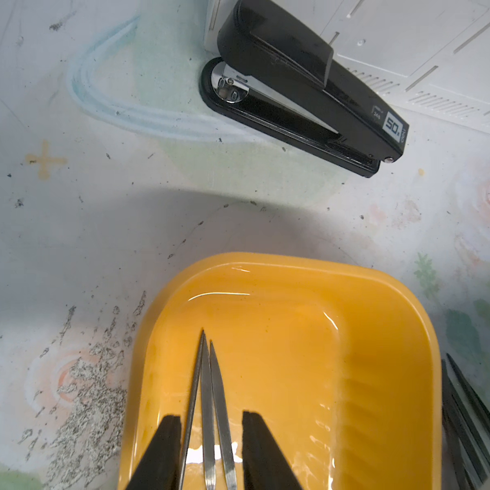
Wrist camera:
Input: Which way, up or down in the wrist camera picture, should the jaws move so they point straight at the black stapler at (275, 84)?
Output: Up.
Input: Give the depth of the shallow yellow-orange plastic storage box at (321, 332) relative to the camera. Report lengths in mm.
Output: 205 mm.
Input: The shallow yellow-orange plastic storage box at (321, 332) is to the right of the end effector, true? Answer yes or no.
Output: Yes.
Input: left/right distance from the fingertips to the black stapler at (275, 84)
Report lengths in mm.
Output: Right by 39 mm.
